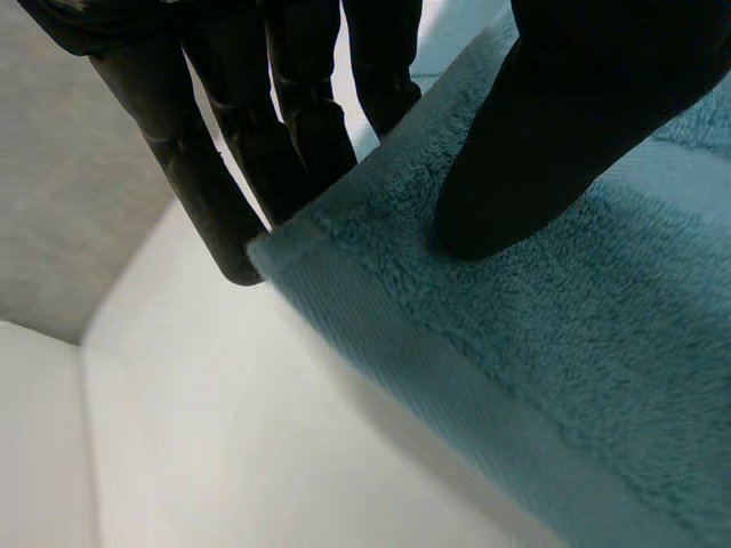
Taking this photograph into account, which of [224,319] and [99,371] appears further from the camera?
[99,371]

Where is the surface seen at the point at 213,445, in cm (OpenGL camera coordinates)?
(-9.3, -10.2, -27.1)

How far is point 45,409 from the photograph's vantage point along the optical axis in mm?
412

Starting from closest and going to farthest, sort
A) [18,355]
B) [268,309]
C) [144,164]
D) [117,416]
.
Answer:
1. [268,309]
2. [117,416]
3. [18,355]
4. [144,164]

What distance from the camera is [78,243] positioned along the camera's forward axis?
1.802ft

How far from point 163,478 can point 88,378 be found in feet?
0.84

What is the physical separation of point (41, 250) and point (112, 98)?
0.20 m

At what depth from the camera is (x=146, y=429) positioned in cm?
33.7

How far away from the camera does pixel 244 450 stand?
0.819ft

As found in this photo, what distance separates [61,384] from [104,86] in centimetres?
33.7

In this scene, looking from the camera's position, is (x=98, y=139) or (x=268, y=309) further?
(x=98, y=139)

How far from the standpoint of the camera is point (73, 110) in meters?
0.51

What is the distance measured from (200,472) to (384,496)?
14.3 centimetres

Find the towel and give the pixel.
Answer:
[572, 343]

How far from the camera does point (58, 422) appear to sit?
0.40 metres

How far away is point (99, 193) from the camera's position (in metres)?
0.55

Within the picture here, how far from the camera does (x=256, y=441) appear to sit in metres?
0.25

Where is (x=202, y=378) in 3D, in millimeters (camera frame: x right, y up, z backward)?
(-117, -72, -318)
